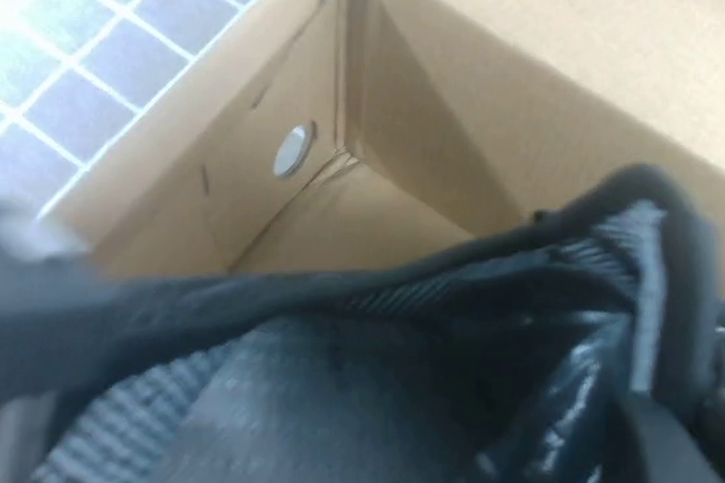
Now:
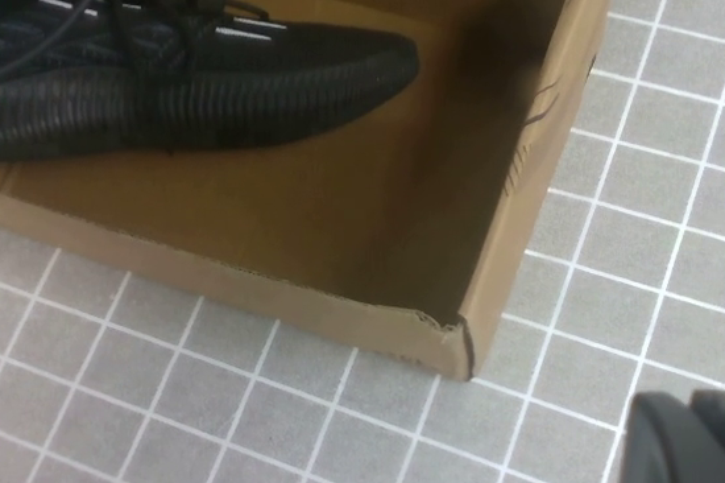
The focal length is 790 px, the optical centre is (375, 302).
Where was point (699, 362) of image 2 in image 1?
out of view
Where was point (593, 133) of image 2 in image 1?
out of view
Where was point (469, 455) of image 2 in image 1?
out of view
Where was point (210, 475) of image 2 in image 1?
out of view
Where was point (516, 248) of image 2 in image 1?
out of view
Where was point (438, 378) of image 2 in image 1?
out of view
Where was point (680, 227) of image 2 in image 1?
out of view
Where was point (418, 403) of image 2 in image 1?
out of view
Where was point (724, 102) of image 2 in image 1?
out of view
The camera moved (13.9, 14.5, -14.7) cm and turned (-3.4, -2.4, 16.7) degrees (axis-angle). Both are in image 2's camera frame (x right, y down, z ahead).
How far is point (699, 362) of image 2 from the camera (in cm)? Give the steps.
Match in image 1: out of view, so can't triangulate
Depth ~ 41.4 cm
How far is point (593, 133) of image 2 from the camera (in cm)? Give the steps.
Match in image 1: out of view, so can't triangulate
Depth ~ 45.9 cm
